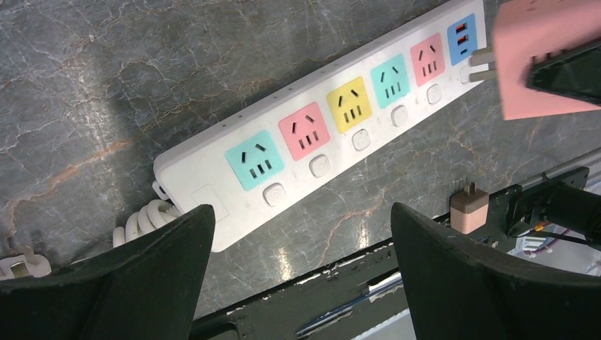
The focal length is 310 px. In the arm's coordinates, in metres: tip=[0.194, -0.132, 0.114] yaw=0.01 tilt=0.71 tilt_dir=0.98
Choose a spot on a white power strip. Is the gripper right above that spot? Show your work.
White power strip: pixel (244, 169)
Where the gripper would land: (254, 167)
Error right in the picture: about -0.007 m
Error up in the picture: about -0.001 m
Picture right, in the arm's axes = (cos(yaw), sin(yaw)) = (cos(0.01), sin(0.01)) = (1.000, 0.010)
Picture up, in the arm's axes = (-sin(yaw), cos(yaw)) = (-0.010, 1.000)
Move = error right * picture right + error up * picture up = -0.007 * (1.000, 0.010) + (-0.001) * (-0.010, 1.000) = (-0.007, -0.001) m
Goal = tip + move = (0.194, -0.132) + (-0.007, -0.001) = (0.187, -0.133) m
Length of the move = sqrt((-0.007)^2 + (-0.001)^2) = 0.007 m
Lined up (within 0.02 m)? 0.007 < 0.02, so yes
